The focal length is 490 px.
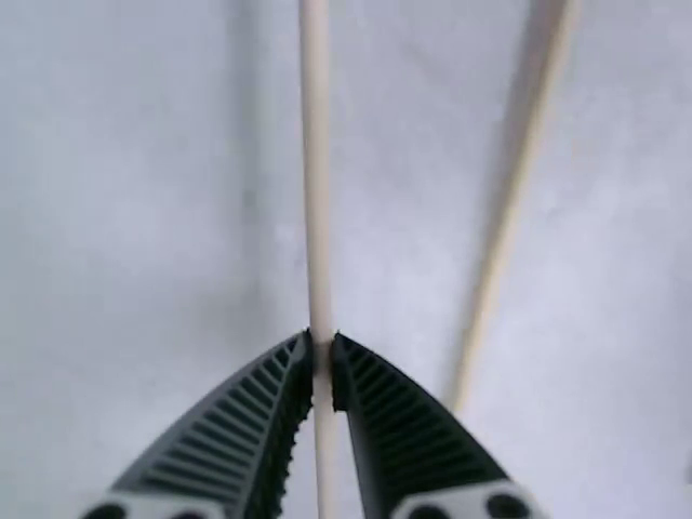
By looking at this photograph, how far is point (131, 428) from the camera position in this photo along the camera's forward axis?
175 millimetres

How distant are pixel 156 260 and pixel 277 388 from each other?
63mm

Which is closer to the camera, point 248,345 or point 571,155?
point 571,155

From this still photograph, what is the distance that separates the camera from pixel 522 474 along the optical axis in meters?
0.190

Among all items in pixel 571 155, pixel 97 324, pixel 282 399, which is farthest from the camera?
pixel 97 324

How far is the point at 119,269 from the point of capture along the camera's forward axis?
14.5 cm

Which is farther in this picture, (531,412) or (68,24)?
(531,412)

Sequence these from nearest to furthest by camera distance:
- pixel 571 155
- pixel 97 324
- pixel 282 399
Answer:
pixel 282 399, pixel 571 155, pixel 97 324

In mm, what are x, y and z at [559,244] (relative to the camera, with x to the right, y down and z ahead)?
(63, -5, 145)

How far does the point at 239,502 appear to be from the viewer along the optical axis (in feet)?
0.260

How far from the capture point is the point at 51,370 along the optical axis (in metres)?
0.163

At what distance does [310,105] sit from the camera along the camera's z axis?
0.122 metres

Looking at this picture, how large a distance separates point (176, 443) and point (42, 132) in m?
0.089

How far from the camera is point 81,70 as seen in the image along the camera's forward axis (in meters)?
0.119

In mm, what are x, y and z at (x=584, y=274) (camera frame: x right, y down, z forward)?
(72, 4, 150)

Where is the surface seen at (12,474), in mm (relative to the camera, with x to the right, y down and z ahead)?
(-128, 81, 185)

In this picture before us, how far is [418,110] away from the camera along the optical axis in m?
0.125

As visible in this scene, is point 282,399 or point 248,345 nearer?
point 282,399

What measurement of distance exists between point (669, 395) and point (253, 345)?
0.147m

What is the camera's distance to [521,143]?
0.130 meters

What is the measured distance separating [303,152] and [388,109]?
0.025 meters

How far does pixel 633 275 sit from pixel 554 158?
4.9cm
